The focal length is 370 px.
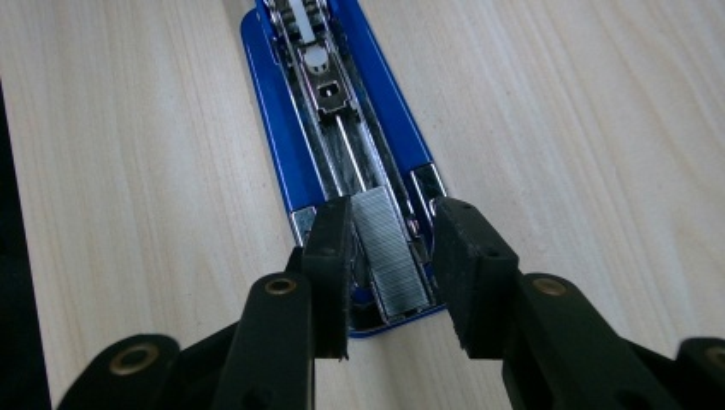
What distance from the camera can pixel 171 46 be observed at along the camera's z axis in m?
0.158

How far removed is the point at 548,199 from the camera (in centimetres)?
14.1

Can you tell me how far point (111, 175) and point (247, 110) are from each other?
60mm

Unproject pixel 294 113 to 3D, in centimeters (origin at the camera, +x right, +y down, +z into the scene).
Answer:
(-2.5, -3.3, 13.6)

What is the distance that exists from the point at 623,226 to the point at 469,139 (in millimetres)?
66

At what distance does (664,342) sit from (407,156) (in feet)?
0.371

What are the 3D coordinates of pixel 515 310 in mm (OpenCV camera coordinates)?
(29, 20, 70)

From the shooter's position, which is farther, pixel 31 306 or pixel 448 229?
pixel 31 306

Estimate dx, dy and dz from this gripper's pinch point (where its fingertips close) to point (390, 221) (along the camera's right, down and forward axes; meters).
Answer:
(0.000, -0.001, 0.008)

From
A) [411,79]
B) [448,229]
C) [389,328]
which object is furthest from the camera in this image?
[411,79]

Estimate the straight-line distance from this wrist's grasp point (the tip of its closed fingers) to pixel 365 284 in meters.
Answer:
0.024

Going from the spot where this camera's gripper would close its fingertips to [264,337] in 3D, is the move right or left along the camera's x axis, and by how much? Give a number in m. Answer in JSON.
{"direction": "left", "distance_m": 0.024}

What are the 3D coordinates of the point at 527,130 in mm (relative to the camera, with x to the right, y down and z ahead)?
(65, -29, 147)

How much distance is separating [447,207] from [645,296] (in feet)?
0.322

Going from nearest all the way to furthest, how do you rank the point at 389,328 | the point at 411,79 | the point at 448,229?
1. the point at 448,229
2. the point at 389,328
3. the point at 411,79

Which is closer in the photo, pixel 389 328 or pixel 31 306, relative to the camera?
pixel 389 328

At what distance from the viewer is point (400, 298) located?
0.396 feet

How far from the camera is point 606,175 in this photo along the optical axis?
0.467ft

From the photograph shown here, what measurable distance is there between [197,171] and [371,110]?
7.4cm

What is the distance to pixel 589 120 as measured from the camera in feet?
0.480

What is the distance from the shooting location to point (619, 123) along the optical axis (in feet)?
0.478

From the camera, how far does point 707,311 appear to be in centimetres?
13.3

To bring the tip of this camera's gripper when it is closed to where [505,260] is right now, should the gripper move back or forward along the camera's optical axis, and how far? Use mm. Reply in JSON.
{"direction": "back", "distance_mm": 41}

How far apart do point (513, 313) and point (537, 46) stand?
127 mm

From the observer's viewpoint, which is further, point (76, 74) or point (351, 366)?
point (76, 74)

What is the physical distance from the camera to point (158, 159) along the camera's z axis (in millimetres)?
150

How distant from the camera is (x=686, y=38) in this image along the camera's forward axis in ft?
0.496
